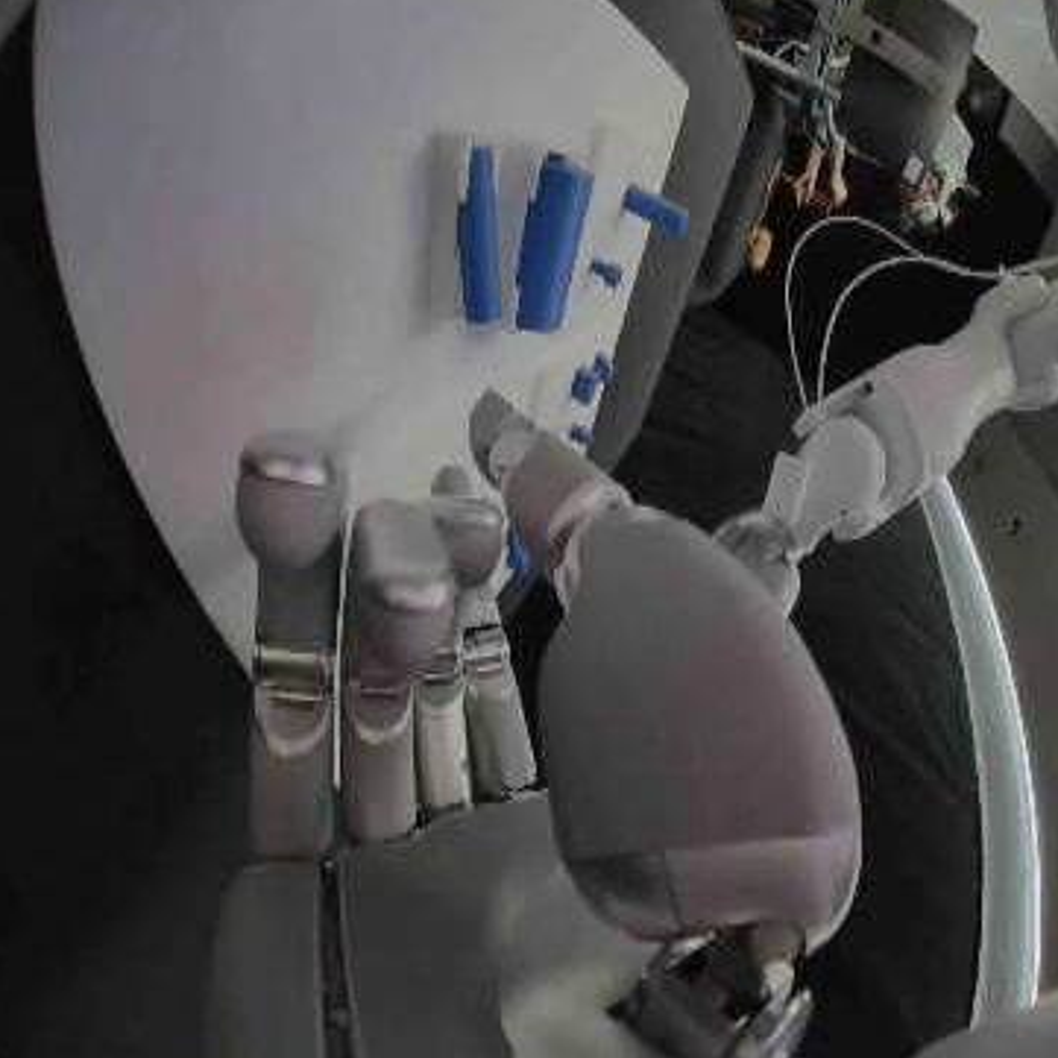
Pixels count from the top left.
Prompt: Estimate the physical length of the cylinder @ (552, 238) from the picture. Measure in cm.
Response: About 6.2cm.

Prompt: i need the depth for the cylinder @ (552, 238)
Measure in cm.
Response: About 14.0cm.

